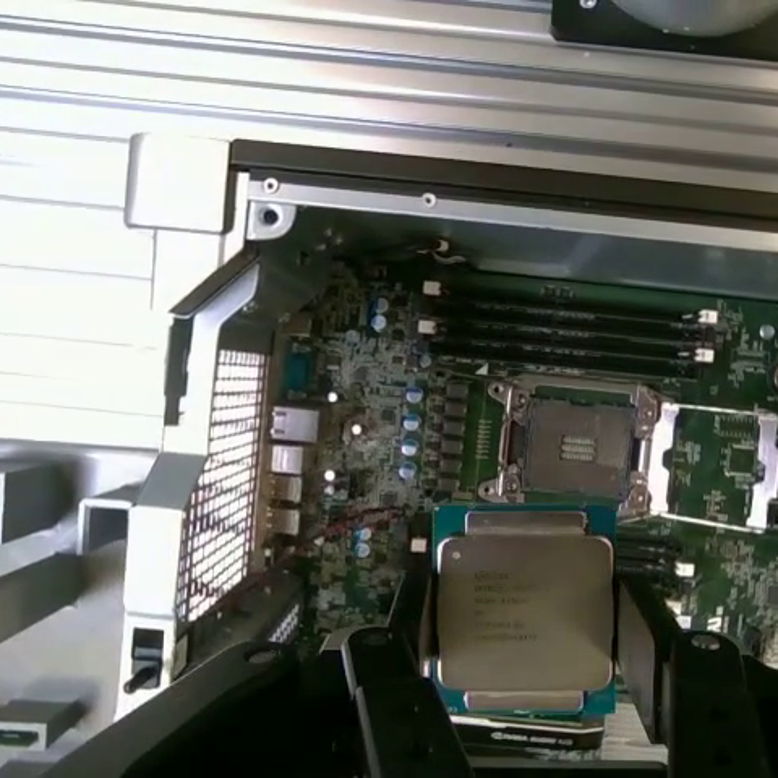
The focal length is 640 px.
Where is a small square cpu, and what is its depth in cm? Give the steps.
Position in the image: (524, 600)
Edge pixels: (524, 506), (524, 710)
Span in pixels = 710 - 506 = 204 px
Actual span ≈ 5.0 cm
Depth = focal length × actual span / span in pixels = 640 × 5.0 / 204 = 15.7 cm
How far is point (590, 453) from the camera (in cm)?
35.0
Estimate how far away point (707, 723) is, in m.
0.084
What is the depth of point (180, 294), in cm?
20.5
